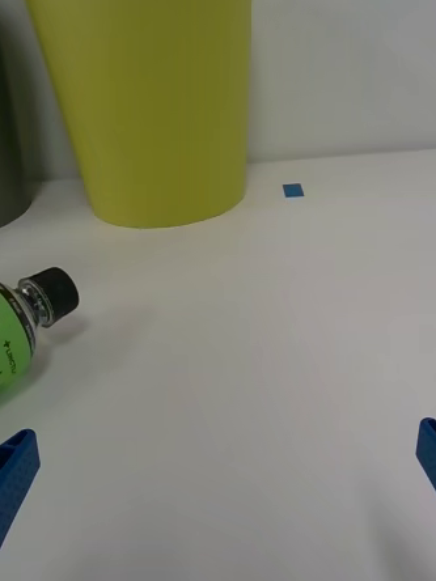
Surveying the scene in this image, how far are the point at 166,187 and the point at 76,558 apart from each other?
314 millimetres

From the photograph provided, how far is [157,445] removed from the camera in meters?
0.245

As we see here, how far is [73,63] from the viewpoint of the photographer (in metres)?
0.399

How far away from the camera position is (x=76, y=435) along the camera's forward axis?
255mm

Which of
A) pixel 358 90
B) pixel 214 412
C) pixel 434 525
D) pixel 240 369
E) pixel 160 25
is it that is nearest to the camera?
pixel 434 525

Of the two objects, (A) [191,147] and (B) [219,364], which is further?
(A) [191,147]

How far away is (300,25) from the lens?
0.535 m

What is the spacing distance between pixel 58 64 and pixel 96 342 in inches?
9.33

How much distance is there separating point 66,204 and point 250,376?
34.0 cm

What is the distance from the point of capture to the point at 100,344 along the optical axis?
320mm

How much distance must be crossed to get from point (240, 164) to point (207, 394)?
27.9 cm

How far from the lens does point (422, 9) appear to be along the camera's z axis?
0.530m

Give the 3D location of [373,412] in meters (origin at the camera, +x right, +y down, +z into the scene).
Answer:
(0.077, 0.060, 0.251)

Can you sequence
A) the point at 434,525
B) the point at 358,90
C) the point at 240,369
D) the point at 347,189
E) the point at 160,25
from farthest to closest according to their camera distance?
1. the point at 358,90
2. the point at 347,189
3. the point at 160,25
4. the point at 240,369
5. the point at 434,525

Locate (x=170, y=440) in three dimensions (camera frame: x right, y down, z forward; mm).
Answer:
(-23, 72, 247)

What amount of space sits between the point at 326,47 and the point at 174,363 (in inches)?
16.48

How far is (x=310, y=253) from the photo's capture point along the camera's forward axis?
0.402 metres

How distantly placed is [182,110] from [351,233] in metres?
0.171

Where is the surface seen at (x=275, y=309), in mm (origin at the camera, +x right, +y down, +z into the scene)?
(38, 13, 338)

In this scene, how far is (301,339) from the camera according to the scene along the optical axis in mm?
307

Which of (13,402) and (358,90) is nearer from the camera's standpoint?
(13,402)

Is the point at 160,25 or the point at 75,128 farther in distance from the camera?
the point at 75,128

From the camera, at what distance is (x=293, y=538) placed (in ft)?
0.651
